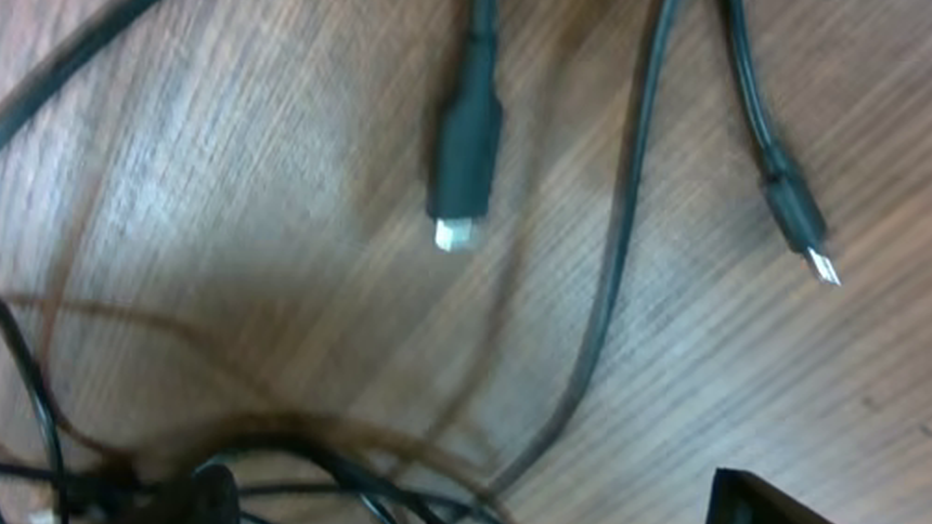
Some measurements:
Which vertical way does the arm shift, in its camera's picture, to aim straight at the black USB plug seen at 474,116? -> up
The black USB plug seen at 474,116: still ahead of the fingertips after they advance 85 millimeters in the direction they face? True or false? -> false
